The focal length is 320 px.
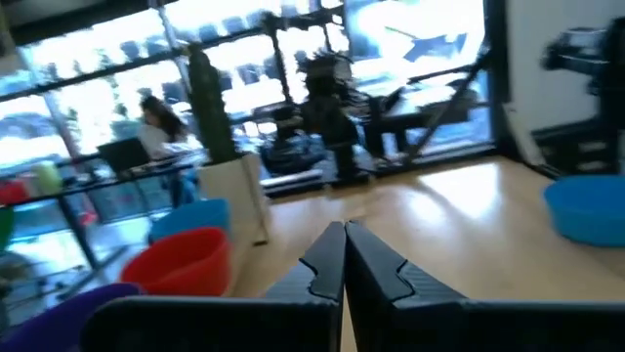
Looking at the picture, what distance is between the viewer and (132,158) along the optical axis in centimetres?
235.7

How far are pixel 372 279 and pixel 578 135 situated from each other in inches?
35.54

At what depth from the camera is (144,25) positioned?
322.8cm

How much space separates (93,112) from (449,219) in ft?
13.177

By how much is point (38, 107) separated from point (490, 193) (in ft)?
14.151

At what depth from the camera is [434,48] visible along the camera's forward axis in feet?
10.214

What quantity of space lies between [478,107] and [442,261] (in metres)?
0.795

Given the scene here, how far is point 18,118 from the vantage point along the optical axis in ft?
10.836

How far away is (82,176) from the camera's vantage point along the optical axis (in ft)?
8.056

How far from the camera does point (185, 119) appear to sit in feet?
10.083

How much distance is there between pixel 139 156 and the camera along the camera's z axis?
236.0 cm

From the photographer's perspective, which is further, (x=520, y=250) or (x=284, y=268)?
(x=284, y=268)

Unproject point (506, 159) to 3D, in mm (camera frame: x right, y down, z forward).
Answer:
(433, -44, 711)

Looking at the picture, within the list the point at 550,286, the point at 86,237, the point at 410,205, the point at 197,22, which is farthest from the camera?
the point at 197,22

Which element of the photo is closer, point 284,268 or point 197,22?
point 284,268

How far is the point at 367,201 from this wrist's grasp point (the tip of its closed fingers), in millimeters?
565

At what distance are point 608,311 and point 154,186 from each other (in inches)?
152.51

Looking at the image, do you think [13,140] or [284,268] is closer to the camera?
[284,268]

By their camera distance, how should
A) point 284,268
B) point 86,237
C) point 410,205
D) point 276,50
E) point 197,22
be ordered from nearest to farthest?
point 284,268 < point 410,205 < point 276,50 < point 86,237 < point 197,22

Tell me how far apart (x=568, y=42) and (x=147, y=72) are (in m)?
3.615

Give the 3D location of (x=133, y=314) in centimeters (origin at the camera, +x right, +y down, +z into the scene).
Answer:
(-2.0, 1.5, 3.4)

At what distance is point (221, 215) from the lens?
1.572 ft

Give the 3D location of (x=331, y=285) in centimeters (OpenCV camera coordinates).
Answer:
(0.3, 2.1, 6.2)

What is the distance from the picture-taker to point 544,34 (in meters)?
0.871

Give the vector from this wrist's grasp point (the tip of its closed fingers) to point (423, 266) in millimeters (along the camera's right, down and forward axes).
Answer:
(133, 97, 309)

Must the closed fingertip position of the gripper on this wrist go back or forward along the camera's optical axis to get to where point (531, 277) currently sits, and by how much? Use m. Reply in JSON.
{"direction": "forward", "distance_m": 0.246}

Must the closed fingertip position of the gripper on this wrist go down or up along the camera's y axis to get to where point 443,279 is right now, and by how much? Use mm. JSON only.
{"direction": "down", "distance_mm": 104}
